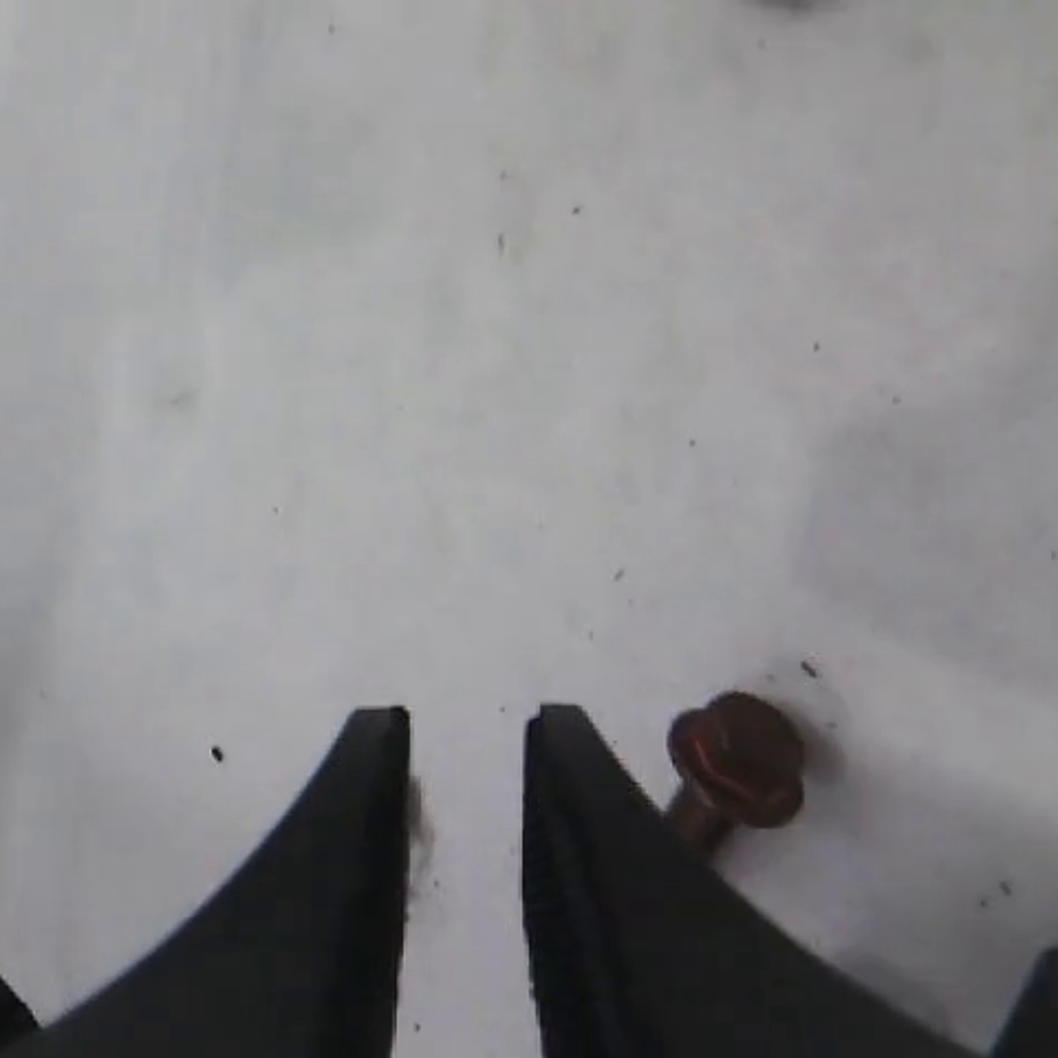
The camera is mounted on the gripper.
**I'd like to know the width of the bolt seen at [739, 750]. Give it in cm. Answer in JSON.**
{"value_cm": 1.6}

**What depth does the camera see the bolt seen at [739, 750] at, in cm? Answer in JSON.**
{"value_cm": 14.9}

